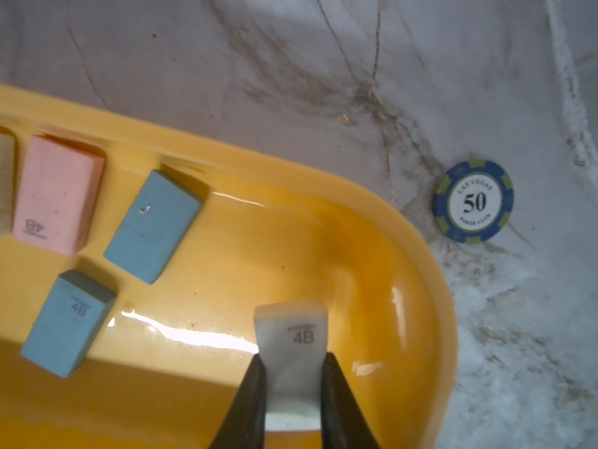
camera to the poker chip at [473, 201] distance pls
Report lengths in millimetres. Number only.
127

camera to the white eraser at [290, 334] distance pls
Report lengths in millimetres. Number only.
86

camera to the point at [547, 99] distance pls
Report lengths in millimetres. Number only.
122

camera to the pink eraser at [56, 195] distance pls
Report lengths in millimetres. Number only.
105

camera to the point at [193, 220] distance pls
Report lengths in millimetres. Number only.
116

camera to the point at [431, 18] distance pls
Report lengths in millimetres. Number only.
114

